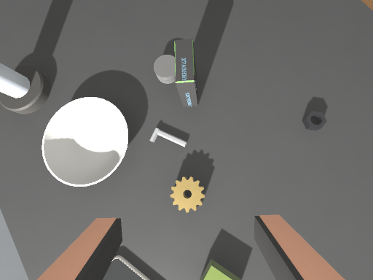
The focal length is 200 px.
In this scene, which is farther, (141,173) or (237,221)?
(141,173)

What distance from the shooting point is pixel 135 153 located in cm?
32.9

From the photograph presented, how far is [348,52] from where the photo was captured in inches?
12.77

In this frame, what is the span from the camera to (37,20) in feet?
1.33

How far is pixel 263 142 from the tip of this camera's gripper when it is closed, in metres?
0.25

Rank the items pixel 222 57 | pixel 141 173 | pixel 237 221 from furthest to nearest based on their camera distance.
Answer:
1. pixel 222 57
2. pixel 141 173
3. pixel 237 221

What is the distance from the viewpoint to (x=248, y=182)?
0.990 feet

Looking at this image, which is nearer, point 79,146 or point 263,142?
point 263,142

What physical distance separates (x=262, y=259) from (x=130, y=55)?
0.40 metres

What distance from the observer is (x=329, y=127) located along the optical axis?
0.30m

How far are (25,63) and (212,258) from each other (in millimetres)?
491

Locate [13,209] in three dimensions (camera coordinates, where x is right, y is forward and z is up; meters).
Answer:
(-0.292, 0.333, -0.117)

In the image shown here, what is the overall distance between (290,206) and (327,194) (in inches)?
2.18

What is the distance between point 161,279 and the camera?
0.948 ft

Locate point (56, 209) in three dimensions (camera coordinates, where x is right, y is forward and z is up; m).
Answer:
(-0.214, 0.325, -0.115)

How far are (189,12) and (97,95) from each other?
9.02 inches

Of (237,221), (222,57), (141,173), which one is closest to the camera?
(237,221)

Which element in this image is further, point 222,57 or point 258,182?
point 222,57

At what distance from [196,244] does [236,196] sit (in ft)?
0.30

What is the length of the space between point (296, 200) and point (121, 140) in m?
0.28

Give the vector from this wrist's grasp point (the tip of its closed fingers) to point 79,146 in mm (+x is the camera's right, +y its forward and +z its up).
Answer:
(-184, 247, 30)

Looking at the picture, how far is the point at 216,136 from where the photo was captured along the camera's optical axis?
1.053ft

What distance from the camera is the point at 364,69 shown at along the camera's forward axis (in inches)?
12.46

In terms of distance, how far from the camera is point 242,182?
303 millimetres

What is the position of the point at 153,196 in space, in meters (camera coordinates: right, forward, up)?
(-0.053, 0.313, -0.090)

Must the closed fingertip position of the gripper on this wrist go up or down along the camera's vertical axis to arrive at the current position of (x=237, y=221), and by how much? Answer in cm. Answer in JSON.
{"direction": "down", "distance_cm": 8.0}

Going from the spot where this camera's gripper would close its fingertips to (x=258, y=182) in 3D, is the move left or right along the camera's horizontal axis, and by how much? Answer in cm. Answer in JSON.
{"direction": "right", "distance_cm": 10.9}
